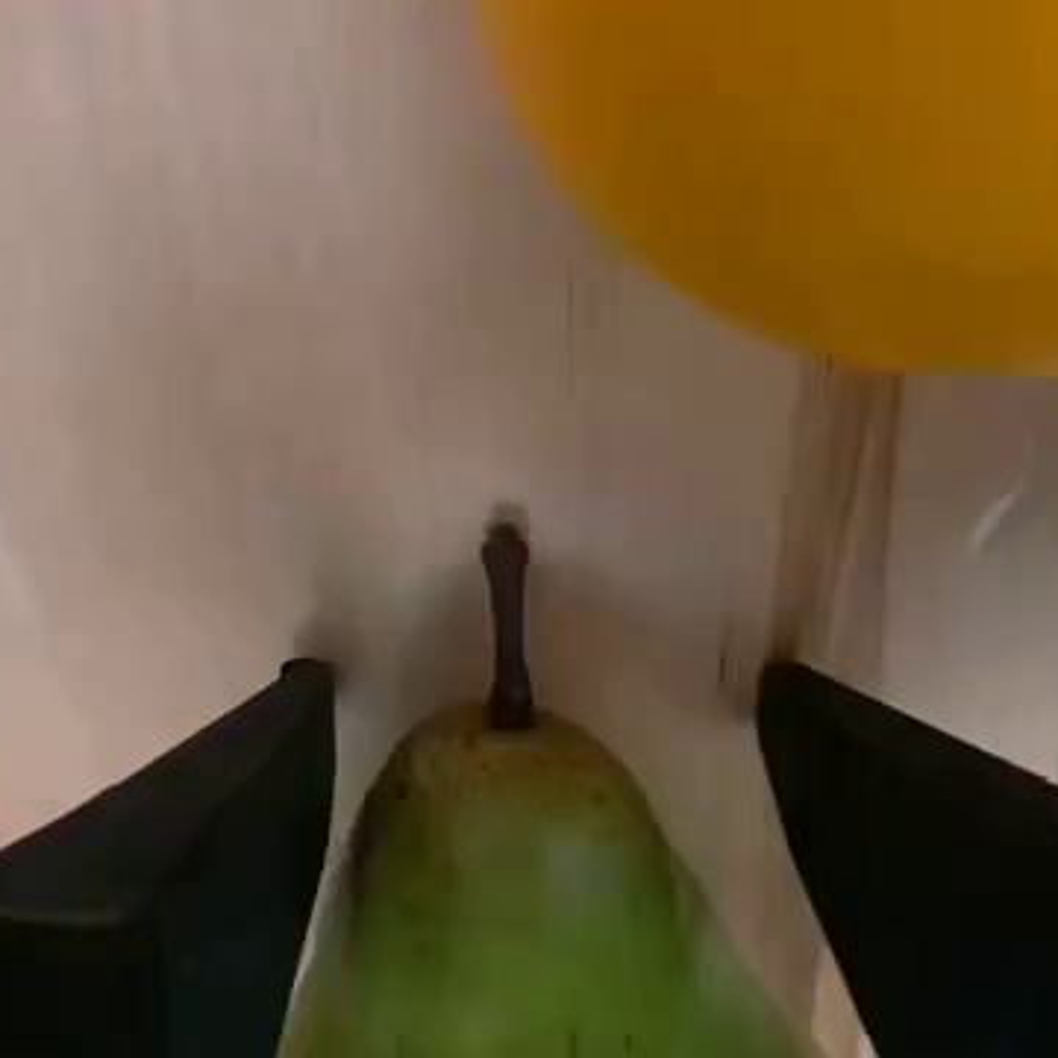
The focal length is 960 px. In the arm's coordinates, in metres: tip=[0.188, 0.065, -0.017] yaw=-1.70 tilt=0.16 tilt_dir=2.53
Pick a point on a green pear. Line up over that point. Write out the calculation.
Green pear: pixel (512, 883)
Where the gripper would land: (564, 698)
Error right in the picture: about -0.005 m
Error up in the picture: about -0.005 m
Picture right, in the arm's axes = (cos(yaw), sin(yaw)) = (cos(-1.70), sin(-1.70)) = (-0.129, -0.992)
Picture up, in the arm's axes = (-sin(yaw), cos(yaw)) = (0.992, -0.129)
Move = error right * picture right + error up * picture up = -0.005 * (-0.129, -0.992) + (-0.005) * (0.992, -0.129) = (-0.004, 0.006) m
New position = tip + move = (0.188, 0.065) + (-0.004, 0.006) = (0.184, 0.071) m
Length of the move = sqrt((-0.004)^2 + 0.006^2) = 0.007 m
Lined up already (within 0.02 m)? 0.007 < 0.02, so yes
